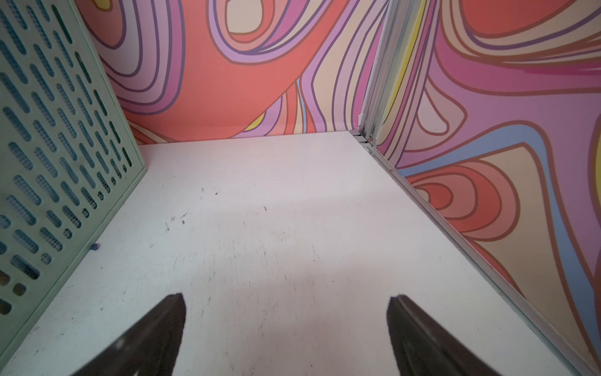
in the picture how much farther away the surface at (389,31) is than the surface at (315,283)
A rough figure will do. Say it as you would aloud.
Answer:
nineteen centimetres
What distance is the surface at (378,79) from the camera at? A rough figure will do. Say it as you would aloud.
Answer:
forty-three centimetres
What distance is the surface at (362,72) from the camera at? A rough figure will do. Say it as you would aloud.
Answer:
forty-three centimetres
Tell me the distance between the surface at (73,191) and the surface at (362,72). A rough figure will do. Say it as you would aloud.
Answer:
forty-seven centimetres
